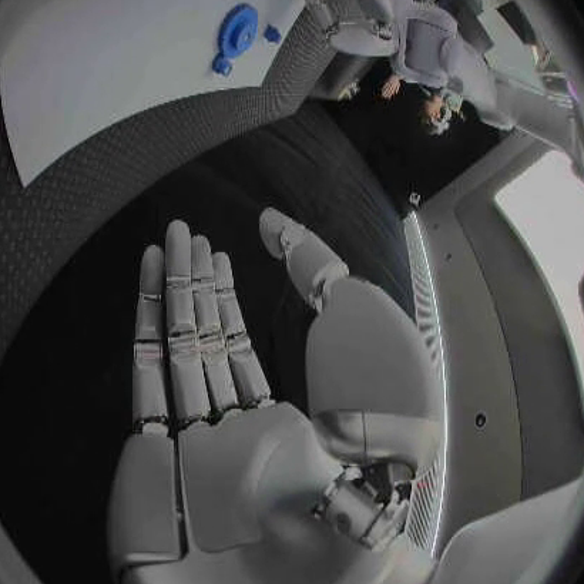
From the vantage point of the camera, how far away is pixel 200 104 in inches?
7.93

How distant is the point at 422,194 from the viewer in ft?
8.277

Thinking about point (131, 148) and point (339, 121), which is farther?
point (339, 121)

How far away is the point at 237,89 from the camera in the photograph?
247 mm

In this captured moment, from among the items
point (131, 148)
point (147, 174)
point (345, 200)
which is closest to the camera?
point (131, 148)

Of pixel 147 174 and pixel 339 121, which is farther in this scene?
pixel 339 121

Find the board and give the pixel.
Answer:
(110, 53)

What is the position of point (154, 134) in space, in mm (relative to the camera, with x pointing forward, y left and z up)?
(164, 163, 156)

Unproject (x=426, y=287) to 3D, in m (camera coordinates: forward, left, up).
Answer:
(1.999, -1.615, 0.051)

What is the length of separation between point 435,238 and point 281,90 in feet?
8.699

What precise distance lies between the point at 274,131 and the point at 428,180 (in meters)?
2.552

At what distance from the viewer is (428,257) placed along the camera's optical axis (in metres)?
2.194

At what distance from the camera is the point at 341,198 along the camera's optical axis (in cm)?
153.2

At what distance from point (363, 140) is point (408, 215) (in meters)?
1.188

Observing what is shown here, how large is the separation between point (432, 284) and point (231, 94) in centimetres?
250.3

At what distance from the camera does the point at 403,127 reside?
213.2cm

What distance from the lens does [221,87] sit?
21.0 centimetres

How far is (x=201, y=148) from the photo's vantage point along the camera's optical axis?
292 millimetres
